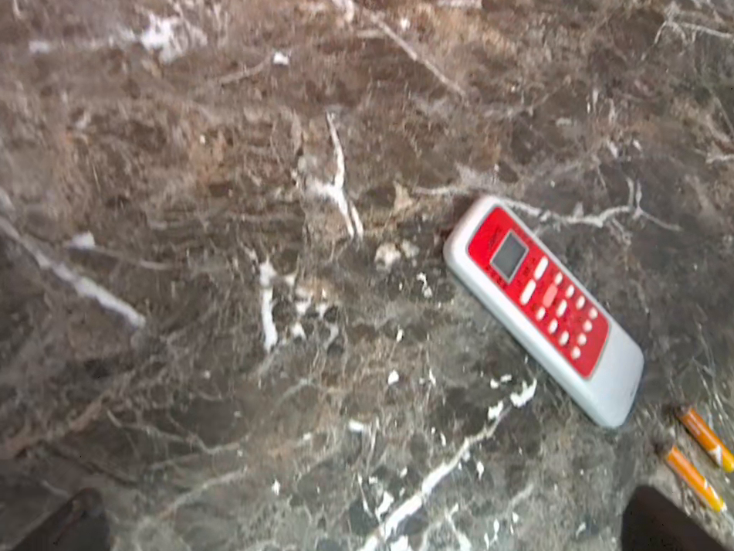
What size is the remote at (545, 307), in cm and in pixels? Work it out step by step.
Real span ≈ 13.6 cm
Endpoints: (461, 219), (633, 400)
Apparent span = √((633 - 461)² + (400 - 219)²) = 250 px
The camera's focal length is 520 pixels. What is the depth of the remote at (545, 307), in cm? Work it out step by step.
Distance from the camera = focal length × real span / apparent span = 520 × 13.6 / 250 = 28.3 cm
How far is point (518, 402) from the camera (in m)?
0.28
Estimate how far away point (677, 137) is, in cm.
44.1
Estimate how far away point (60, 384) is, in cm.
19.8
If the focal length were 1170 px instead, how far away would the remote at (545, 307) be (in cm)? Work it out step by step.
Distance from the camera = focal length × real span / apparent span = 1170 × 13.6 / 250 = 63.6 cm
